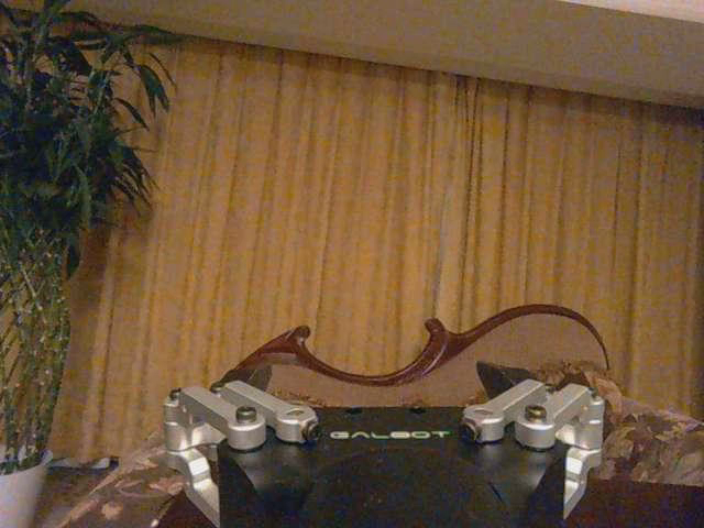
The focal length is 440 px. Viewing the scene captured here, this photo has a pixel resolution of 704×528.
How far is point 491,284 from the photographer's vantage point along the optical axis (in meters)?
2.404

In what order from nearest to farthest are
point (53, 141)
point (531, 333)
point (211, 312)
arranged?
point (53, 141) → point (531, 333) → point (211, 312)

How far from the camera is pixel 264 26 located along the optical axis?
2102 millimetres

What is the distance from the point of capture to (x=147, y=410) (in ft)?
7.230

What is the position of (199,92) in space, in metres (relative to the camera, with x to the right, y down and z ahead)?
(-0.817, -0.939, 2.295)

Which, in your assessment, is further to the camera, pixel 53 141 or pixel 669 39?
pixel 669 39

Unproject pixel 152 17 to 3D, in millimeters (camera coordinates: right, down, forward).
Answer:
(-985, -1237, 2107)

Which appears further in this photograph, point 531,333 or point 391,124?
point 391,124

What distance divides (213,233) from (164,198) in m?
0.313

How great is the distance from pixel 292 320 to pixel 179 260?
2.174ft

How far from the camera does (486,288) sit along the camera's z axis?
239.9cm

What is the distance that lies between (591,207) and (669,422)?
139.9 centimetres

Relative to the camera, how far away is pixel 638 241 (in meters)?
2.514

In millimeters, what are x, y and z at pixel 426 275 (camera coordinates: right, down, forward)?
(398, 35, 2359)

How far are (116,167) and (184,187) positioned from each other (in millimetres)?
662

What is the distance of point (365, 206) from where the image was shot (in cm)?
235.5

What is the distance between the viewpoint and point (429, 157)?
239.8 cm

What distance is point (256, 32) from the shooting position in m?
2.160

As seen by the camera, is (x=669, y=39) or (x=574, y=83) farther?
(x=574, y=83)

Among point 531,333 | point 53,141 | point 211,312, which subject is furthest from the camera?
point 211,312

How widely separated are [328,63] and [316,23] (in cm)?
36.3

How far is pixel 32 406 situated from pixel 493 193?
7.693 ft

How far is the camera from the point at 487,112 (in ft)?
8.096
